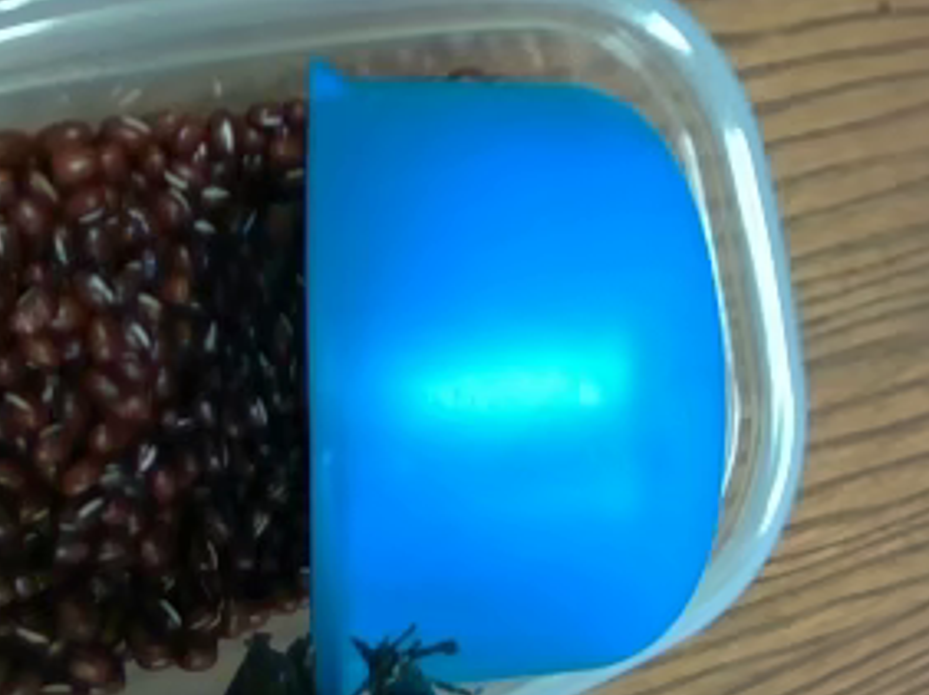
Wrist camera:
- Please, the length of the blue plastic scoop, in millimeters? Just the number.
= 66
